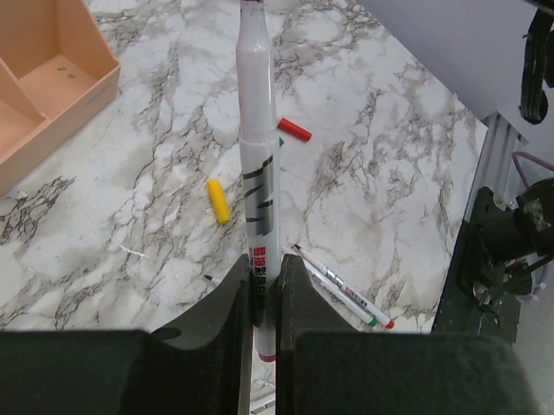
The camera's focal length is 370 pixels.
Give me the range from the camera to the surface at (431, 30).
about 25.4 in

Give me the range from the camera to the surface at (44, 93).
about 12.7 in

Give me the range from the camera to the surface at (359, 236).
about 16.6 in

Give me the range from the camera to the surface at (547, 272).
about 22.2 in

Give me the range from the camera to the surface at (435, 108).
about 24.0 in

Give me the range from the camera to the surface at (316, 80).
about 19.7 in

